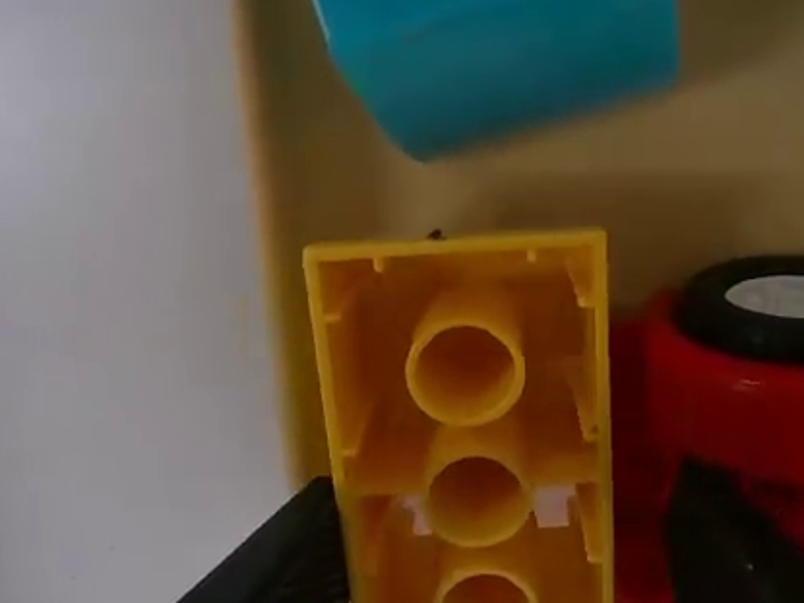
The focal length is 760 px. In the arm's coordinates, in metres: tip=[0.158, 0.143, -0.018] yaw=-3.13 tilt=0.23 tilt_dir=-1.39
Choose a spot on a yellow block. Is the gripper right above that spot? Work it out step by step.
Yellow block: pixel (533, 446)
Going straight down, the gripper lands at: (514, 514)
Gap right in the image ≈ 0.003 m
Gap up in the image ≈ 0.014 m
Image right, in the arm's axes = (cos(yaw), sin(yaw)) = (cos(-3.13), sin(-3.13)) = (-1.000, -0.012)
Image up, in the arm's axes = (-sin(yaw), cos(yaw)) = (0.012, -1.000)
Move = gap right · image right + gap up · image up = 0.003 · (-1.000, -0.012) + 0.014 · (0.012, -1.000) = (-0.003, -0.014) m
New position = tip + move = (0.158, 0.143) + (-0.003, -0.014) = (0.155, 0.129) m
Distance to move = √((-0.003)² + (-0.014)²) = 0.014 m
Lined up (within 0.02 m)? 0.014 < 0.02, so yes
